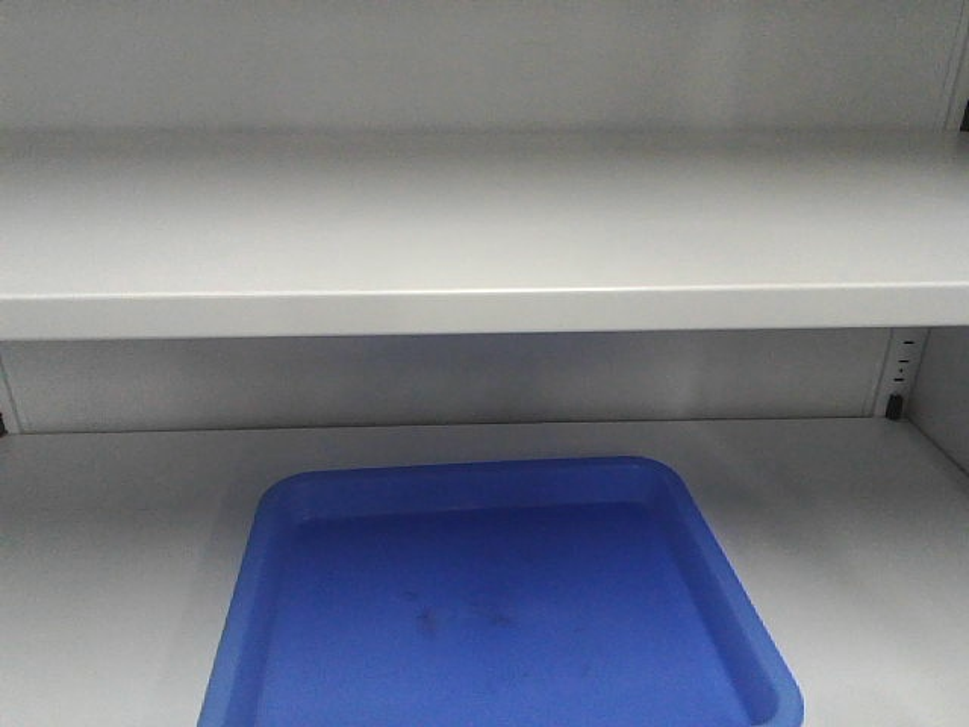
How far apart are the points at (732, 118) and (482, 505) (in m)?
0.387
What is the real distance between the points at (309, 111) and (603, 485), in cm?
39.0
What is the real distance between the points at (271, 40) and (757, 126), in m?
0.407
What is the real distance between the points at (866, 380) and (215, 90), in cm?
65.6
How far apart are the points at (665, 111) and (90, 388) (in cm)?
58.2
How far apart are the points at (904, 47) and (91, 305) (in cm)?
62.9
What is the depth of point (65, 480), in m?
0.646
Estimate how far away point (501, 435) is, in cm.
71.6
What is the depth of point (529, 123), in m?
0.625
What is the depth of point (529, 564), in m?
0.549
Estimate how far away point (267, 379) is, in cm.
71.1
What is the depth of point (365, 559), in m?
0.554
